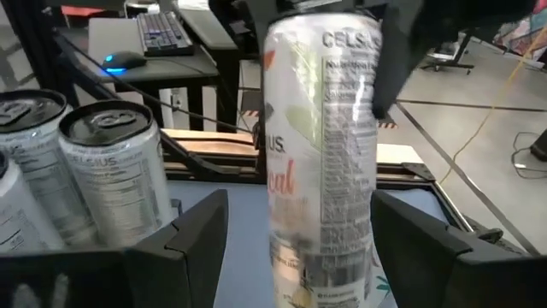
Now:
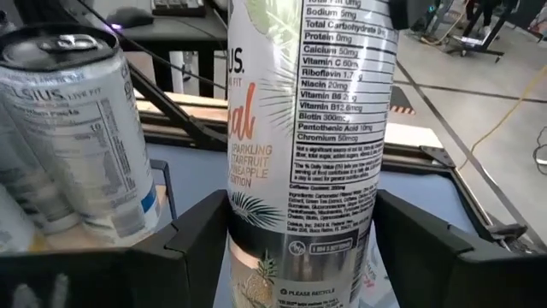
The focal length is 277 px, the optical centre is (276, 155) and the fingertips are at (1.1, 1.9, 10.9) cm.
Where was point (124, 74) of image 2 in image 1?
[157, 138]
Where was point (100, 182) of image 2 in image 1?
[135, 224]
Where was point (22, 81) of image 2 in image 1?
[88, 154]
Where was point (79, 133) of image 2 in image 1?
[124, 188]
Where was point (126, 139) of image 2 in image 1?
[156, 187]
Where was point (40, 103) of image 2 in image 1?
[99, 168]
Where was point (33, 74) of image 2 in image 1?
[97, 148]
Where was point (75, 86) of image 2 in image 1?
[125, 153]
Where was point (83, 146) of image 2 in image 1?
[125, 197]
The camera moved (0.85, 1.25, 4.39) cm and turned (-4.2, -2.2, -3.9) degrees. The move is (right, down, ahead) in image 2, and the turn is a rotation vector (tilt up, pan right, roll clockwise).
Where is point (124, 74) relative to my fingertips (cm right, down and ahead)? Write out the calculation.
Same point in image 1: (157, 138)
Lens distortion: small
With the camera's turn undone = (157, 138) rotated by (4.2, 2.2, 3.9) degrees = (171, 110)
Parallax in x = 171 - 124 = 47 px
Pixels from centre = 171 - 276 = -105 px
Depth = (focal length · move right - pixels from centre · move ahead) / parallax = (277 · 0.85 - (-105) · 4.39) / 47 = (235.45 - (-460.95)) / 47 = 696.4 / 47 = 14.8 cm
Right of the camera = (x - centre x) · depth / focal length = (124 - 276) · 14.8 / 277 = -8.1 cm
Down from the camera = (y - centre y) · depth / focal length = (74 - 155) · 14.8 / 277 = -4.3 cm
From the fingertips = (right, down, depth) - fingertips = (-8.1, -4.3, 14.8) - (1.1, 1.9, 10.9) = (-9.2, -6.2, 3.9) cm
Would closing now pinch that exact spot? no
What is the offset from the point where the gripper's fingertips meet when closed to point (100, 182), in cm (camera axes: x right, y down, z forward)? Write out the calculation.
Same point in image 1: (135, 224)
Lens distortion: small
With the camera's turn undone = (135, 224) rotated by (4.2, 2.2, 3.9) degrees = (146, 193)
Parallax in x = 146 - 100 = 46 px
Pixels from centre = 146 - 276 = -130 px
Depth = (focal length · move right - pixels from centre · move ahead) / parallax = (277 · 0.85 - (-130) · 4.39) / 46 = (235.45 - (-570.7)) / 46 = 806.15 / 46 = 17.5 cm
Right of the camera ≈ -11.3 cm
Down from the camera ≈ 1.8 cm
From the fingertips = (right, down, depth) - fingertips = (-11.3, 1.8, 17.5) - (1.1, 1.9, 10.9) = (-12.4, -0.1, 6.6) cm
Would closing now pinch that exact spot? no
